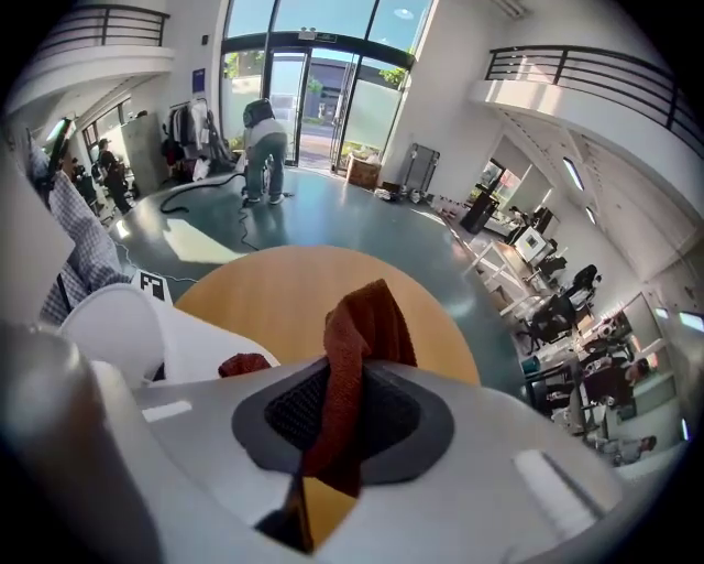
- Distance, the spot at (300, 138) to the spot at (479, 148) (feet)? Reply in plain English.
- That's roughly 12 feet.
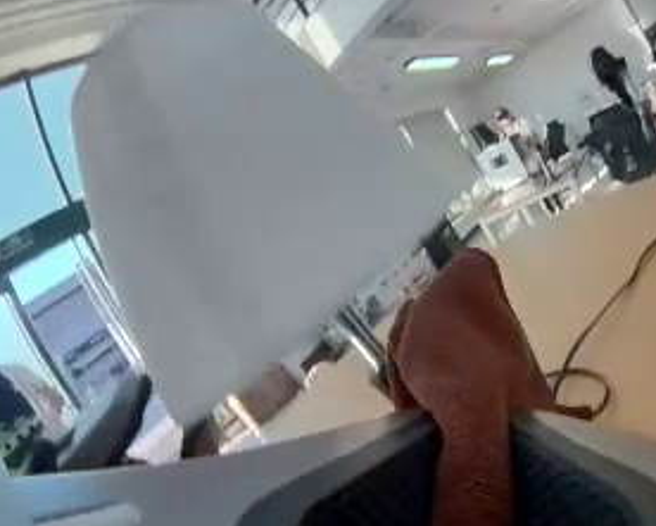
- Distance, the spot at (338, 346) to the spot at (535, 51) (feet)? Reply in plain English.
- That's roughly 18 feet.
